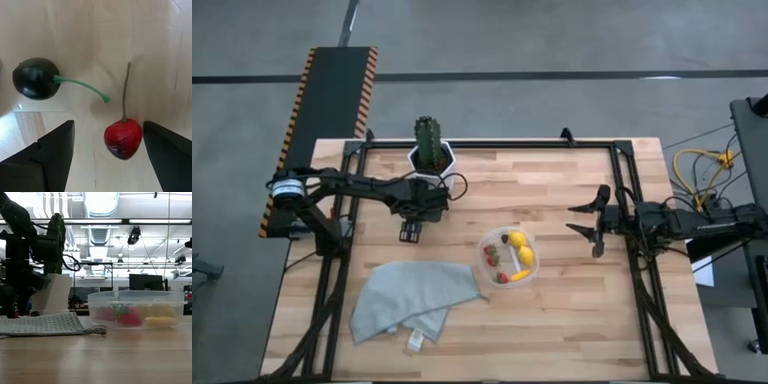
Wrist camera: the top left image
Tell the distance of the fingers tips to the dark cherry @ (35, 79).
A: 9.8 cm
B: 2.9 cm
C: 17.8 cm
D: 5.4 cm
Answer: D
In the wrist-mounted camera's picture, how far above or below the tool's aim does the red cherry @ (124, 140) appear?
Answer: down: 0.4 cm
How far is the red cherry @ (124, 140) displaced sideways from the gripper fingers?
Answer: right: 0.8 cm
